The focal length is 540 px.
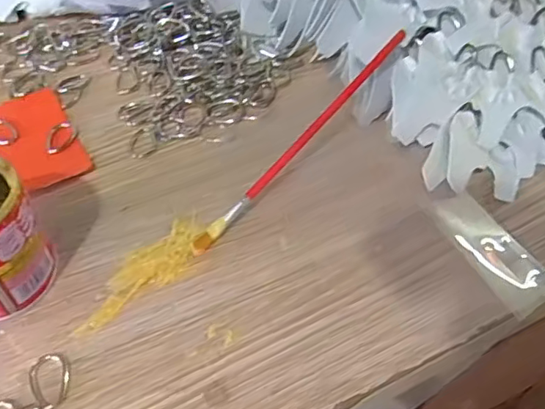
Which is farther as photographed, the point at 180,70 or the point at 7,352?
the point at 180,70

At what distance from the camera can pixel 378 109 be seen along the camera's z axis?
382 millimetres

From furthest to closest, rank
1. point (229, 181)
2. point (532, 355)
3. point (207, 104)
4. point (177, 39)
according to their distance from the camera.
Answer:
point (532, 355) → point (177, 39) → point (207, 104) → point (229, 181)

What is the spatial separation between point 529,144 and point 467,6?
102mm

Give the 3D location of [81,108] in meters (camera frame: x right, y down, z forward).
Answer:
(-0.142, -0.072, 0.406)

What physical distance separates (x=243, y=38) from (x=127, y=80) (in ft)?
0.325

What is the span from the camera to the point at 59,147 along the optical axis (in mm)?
380

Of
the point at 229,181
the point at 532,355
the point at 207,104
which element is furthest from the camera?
the point at 532,355

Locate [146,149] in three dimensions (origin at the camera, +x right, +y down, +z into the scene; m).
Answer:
(-0.088, -0.038, 0.380)

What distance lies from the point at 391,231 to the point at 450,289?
49 mm

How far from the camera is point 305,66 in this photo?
43.2 cm

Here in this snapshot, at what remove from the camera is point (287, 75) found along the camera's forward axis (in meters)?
0.428

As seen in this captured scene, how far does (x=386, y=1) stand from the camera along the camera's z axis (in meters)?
0.365

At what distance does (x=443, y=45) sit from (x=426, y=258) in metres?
0.145

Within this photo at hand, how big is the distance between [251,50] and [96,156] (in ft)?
0.501

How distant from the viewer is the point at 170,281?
12.31 inches

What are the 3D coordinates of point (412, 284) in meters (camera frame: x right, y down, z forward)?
(0.078, 0.045, 0.305)

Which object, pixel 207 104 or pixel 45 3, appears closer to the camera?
pixel 207 104

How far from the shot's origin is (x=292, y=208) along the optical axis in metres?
0.346

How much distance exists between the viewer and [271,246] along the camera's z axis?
0.330 m

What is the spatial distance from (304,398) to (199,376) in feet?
0.179

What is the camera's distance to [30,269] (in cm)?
28.6
